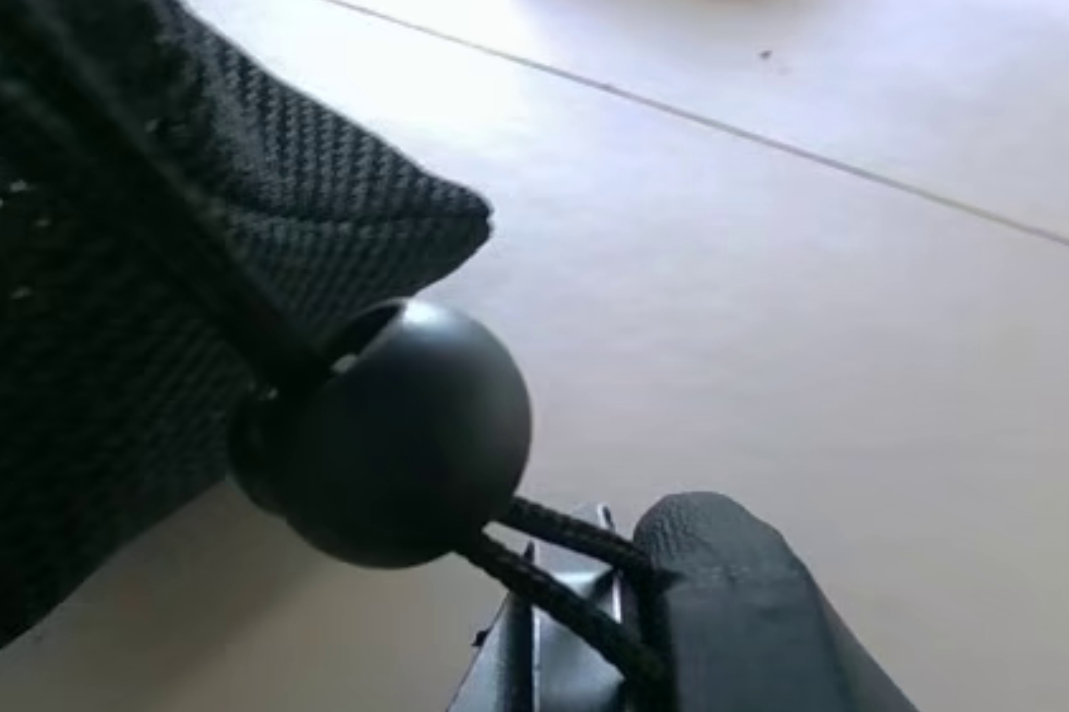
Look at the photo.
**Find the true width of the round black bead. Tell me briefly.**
20 mm or so.

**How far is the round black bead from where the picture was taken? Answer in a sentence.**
The camera is 69 mm from the round black bead.

